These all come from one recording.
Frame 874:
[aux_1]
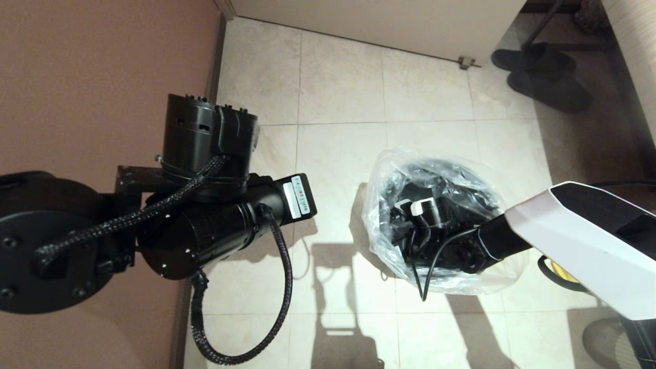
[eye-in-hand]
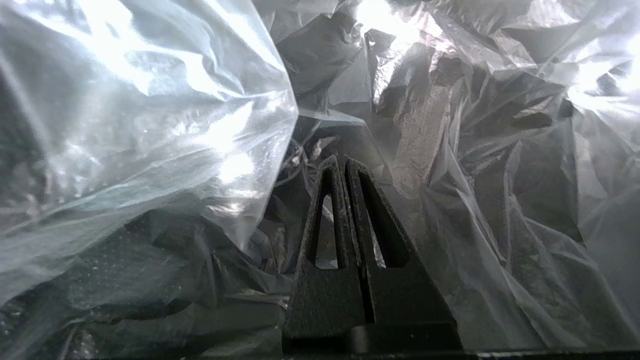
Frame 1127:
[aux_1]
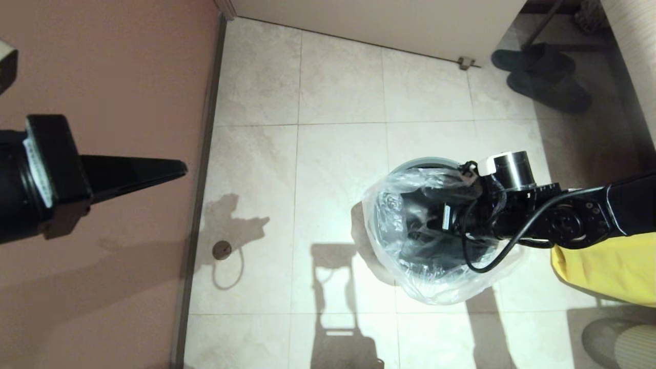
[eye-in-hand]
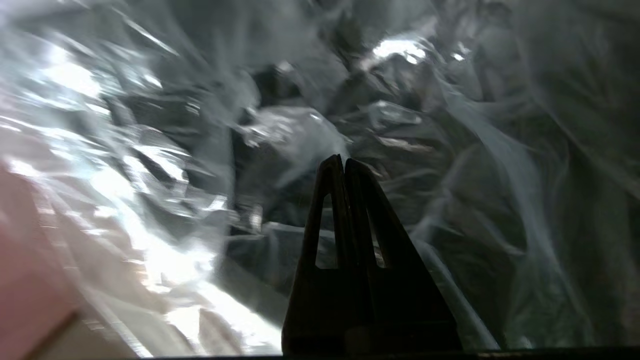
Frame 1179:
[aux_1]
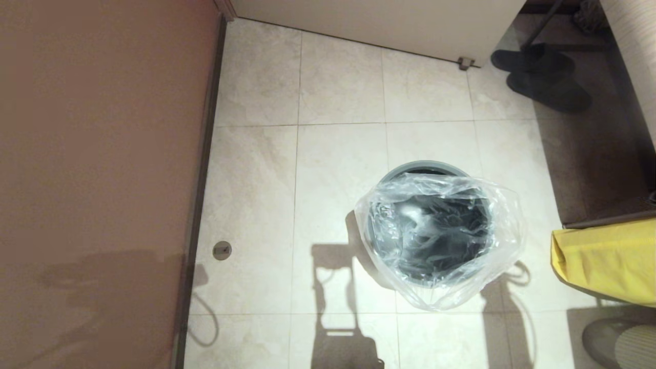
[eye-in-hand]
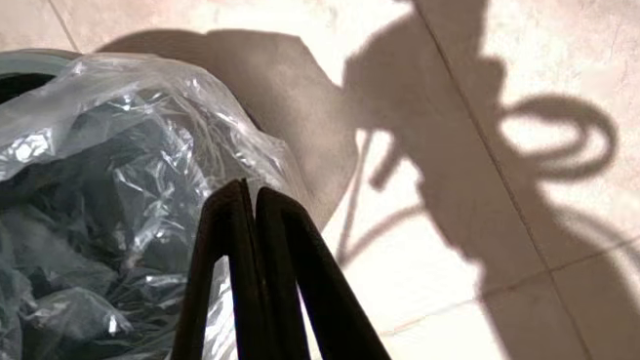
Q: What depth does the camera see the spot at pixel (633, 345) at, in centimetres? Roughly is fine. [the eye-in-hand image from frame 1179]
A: 58 centimetres from the camera.
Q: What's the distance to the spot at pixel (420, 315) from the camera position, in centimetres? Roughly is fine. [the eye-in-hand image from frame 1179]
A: Somewhere near 61 centimetres.
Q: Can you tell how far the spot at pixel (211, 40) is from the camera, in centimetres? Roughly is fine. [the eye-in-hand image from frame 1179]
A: That's 58 centimetres.
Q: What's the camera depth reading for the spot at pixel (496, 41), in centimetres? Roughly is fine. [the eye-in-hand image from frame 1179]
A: About 55 centimetres.
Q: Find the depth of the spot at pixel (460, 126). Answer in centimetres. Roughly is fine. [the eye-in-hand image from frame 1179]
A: That's 57 centimetres.
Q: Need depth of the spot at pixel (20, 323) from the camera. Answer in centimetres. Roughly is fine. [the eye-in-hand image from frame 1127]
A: Depth: 57 centimetres.
